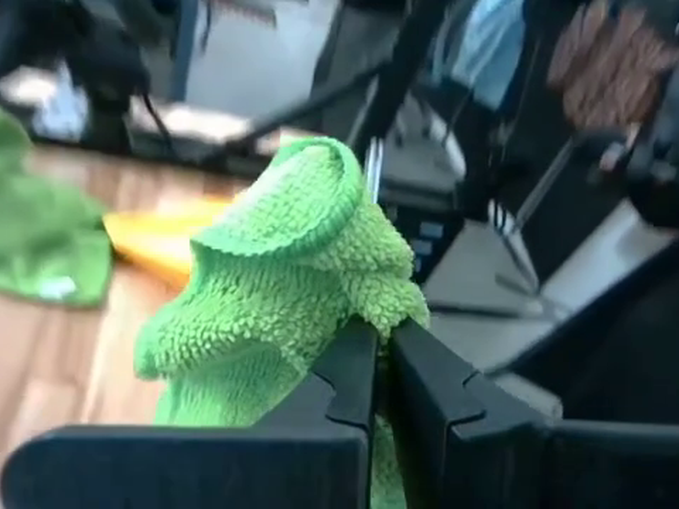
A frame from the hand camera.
Estimate the real-world distance between the green towel @ column 307, row 306 and the point at column 118, row 436. Use centimetres.
Answer:
6.5 centimetres
Give me the depth of the point at column 676, row 310. Use centimetres.
Answer:
61.2 centimetres
From the camera, how far is the green towel @ column 307, row 306 (centimetres)?
Answer:
9.8 centimetres
